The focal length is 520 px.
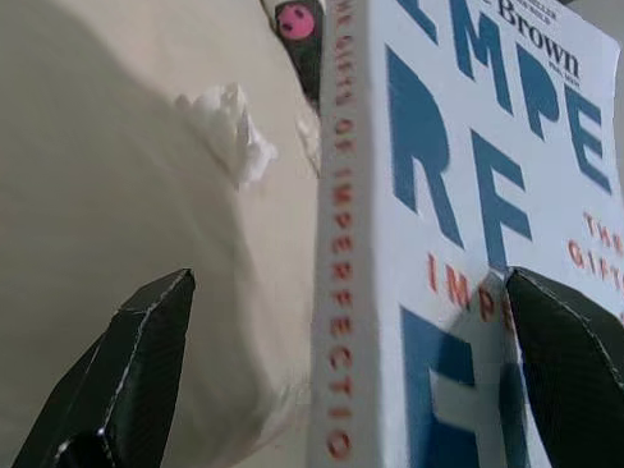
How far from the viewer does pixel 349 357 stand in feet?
0.277

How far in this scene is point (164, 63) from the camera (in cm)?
24.6

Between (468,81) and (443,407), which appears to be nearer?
(443,407)

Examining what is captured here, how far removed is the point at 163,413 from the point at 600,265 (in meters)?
0.136

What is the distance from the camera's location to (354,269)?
0.090m

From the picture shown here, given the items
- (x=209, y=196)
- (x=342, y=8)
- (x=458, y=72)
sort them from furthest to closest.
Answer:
1. (x=209, y=196)
2. (x=458, y=72)
3. (x=342, y=8)

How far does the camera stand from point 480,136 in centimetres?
13.4

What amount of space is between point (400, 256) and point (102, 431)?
0.056 meters

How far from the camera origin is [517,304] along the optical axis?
10.5 centimetres

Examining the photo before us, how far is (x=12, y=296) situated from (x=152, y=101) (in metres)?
0.127

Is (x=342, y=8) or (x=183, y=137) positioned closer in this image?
(x=342, y=8)

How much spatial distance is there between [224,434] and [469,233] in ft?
0.374

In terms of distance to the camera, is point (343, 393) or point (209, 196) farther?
point (209, 196)

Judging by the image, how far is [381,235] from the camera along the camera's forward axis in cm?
8.6

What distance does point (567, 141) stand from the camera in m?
0.170

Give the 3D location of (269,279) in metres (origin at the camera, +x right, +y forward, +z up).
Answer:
(-0.020, 0.238, -0.021)

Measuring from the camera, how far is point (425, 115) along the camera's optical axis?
11.6 centimetres

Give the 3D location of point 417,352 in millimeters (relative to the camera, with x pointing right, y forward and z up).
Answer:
(18, 92, -20)

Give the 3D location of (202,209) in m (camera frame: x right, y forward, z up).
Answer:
(-0.046, 0.215, 0.010)

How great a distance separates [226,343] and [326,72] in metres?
0.114

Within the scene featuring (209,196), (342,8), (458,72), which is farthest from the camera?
(209,196)

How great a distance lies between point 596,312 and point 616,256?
0.097m

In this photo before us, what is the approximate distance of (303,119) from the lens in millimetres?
450
